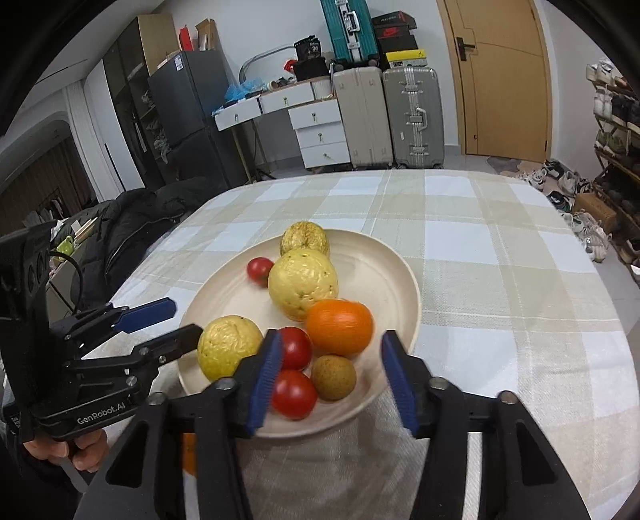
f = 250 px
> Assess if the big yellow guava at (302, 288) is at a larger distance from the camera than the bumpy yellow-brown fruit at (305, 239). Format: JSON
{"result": false}
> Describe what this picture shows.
A plate of mixed fruit and tomatoes sits on a checked tablecloth in front of black gripper fingers, with suitcases, a small white desk, a door and a shoe rack in the room behind.
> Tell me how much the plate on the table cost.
I can't tell what the plate cost from a photo.
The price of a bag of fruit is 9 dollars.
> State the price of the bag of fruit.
9 dollars
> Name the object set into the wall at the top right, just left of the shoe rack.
It is a closed wooden door with a dark handle.
